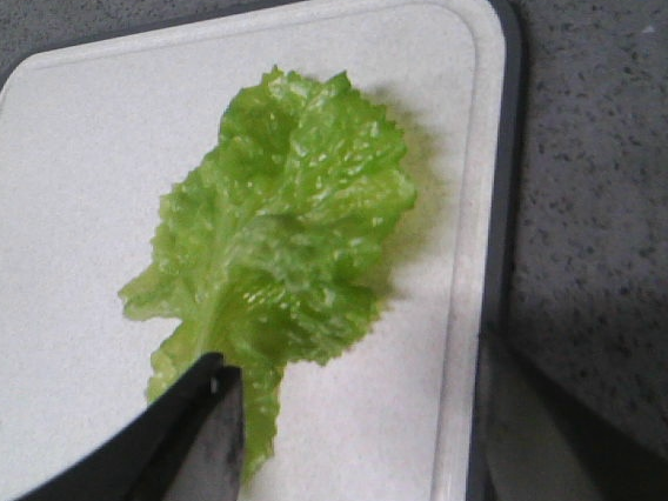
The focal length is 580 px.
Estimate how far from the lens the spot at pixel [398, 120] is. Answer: 21.1 cm
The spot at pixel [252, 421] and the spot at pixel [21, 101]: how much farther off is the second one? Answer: 13.3 cm
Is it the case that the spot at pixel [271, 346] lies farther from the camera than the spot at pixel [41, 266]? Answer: No
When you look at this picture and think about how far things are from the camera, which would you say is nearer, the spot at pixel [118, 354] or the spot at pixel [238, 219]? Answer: The spot at pixel [238, 219]
